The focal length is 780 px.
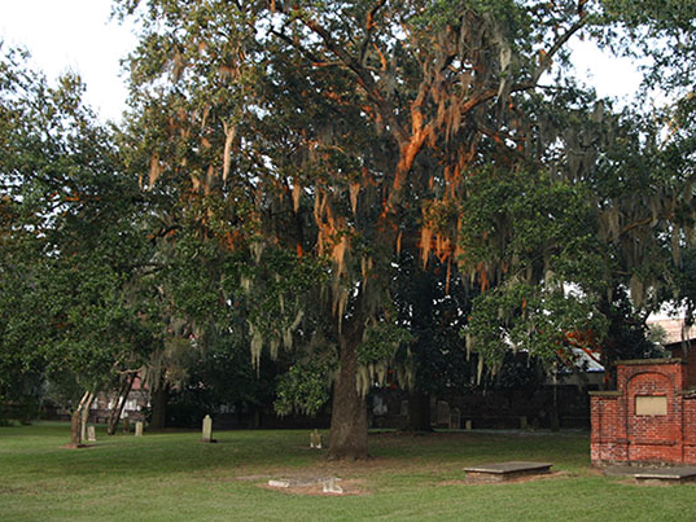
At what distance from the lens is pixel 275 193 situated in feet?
61.7

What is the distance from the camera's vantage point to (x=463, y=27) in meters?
17.2

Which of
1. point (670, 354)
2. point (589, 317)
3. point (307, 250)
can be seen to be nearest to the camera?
point (589, 317)

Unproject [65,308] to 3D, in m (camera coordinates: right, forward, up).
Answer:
(-6.10, 17.38, -1.04)

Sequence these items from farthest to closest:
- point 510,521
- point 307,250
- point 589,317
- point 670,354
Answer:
point 670,354 → point 307,250 → point 589,317 → point 510,521

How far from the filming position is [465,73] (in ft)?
60.9

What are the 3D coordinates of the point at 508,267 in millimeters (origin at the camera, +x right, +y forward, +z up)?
(3802, 18362, -153)

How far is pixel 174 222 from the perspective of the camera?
62.4 ft

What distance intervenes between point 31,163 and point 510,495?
1161 cm

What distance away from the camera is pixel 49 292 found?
683 inches

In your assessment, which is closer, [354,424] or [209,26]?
[209,26]

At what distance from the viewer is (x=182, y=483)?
1676 cm

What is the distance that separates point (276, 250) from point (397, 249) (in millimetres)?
3902

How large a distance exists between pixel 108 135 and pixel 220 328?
520cm

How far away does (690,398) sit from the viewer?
17.0m

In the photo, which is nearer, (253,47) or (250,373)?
(253,47)

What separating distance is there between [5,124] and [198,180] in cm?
409

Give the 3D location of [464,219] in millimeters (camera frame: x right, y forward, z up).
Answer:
(2696, 17992, 959)

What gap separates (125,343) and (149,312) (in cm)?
84

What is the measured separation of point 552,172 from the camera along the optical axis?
19051 mm

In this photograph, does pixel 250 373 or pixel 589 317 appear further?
pixel 250 373

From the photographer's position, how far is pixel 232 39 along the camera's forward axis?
17.3 meters

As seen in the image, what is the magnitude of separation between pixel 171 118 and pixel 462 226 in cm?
701
